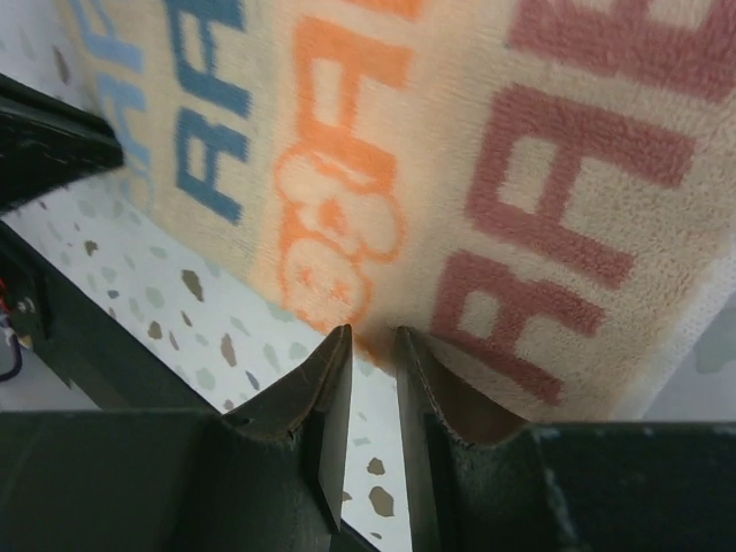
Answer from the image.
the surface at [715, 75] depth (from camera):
0.09 meters
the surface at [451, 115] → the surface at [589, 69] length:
0.04 meters
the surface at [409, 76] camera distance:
0.12 meters
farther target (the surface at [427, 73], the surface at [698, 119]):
The surface at [427, 73]
